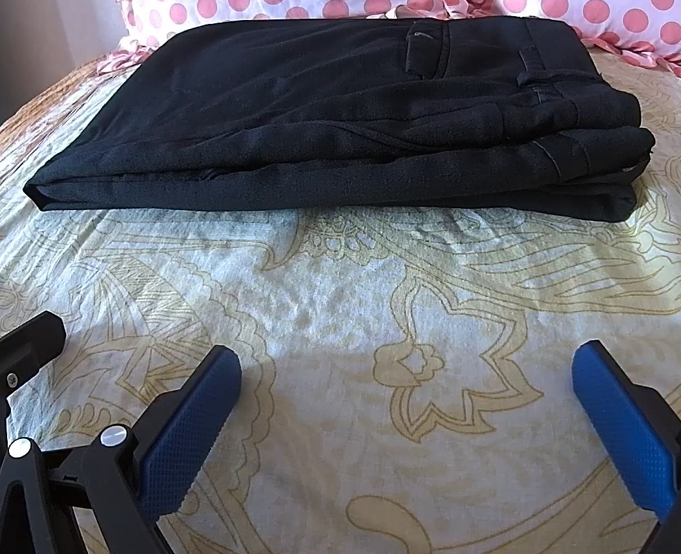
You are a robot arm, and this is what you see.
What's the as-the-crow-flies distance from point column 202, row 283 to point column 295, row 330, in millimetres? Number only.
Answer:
46
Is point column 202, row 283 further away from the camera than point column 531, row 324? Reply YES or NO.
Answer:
YES
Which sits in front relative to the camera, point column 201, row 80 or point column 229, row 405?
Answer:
point column 229, row 405
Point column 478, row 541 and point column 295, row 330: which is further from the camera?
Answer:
point column 295, row 330
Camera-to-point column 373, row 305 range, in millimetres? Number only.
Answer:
135
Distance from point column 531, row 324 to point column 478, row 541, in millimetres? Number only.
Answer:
72
